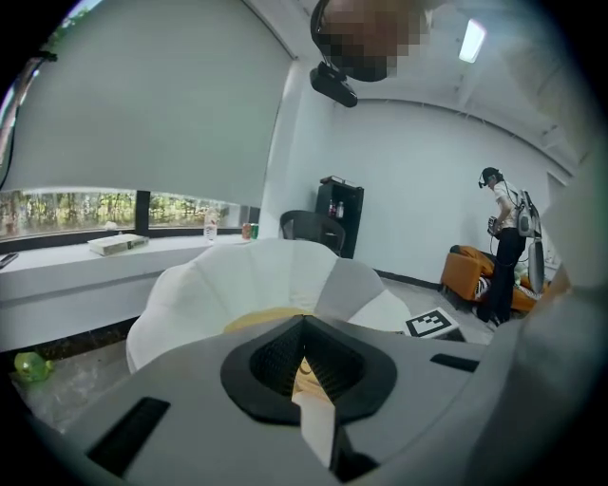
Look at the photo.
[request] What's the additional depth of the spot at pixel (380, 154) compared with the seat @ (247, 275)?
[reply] About 107.9 cm further away.
